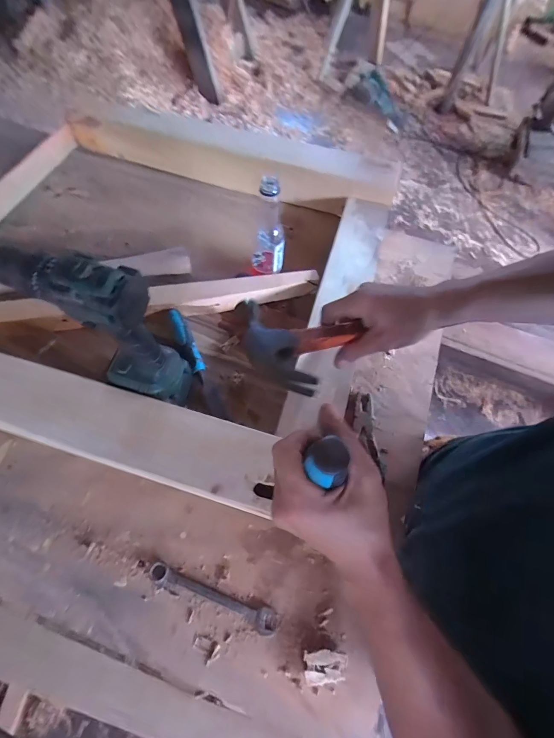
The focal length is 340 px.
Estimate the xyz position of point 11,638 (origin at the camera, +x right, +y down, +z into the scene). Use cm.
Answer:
(-32.4, 32.9, 41.6)

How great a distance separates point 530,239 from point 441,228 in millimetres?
564

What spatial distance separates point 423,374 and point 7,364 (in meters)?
0.632

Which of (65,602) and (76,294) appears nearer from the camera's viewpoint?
(76,294)

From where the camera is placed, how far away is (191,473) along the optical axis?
411 millimetres

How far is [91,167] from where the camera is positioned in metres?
0.821

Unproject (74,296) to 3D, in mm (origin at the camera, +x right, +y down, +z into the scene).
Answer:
(-187, -67, 316)

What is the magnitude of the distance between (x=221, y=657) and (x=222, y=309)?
50.1 cm

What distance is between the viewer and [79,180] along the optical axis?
80.0 cm

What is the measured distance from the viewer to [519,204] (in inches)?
87.80

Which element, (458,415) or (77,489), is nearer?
(77,489)

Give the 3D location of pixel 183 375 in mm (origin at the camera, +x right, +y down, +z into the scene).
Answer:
(-138, 9, 504)

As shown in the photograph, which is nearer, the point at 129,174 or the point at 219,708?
the point at 219,708

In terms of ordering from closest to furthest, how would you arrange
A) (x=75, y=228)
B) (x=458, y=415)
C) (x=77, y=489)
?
(x=77, y=489)
(x=75, y=228)
(x=458, y=415)

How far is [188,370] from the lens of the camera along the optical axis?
510 millimetres

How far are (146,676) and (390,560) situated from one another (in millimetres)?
369

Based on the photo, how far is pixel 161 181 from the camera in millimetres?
814

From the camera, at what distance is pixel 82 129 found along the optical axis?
80.7cm

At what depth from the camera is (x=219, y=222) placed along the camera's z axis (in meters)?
0.762

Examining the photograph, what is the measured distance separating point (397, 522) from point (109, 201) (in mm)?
856

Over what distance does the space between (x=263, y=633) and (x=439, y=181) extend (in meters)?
2.732

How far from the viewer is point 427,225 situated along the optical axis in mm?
2102

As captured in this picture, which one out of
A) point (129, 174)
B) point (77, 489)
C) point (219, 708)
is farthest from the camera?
point (129, 174)
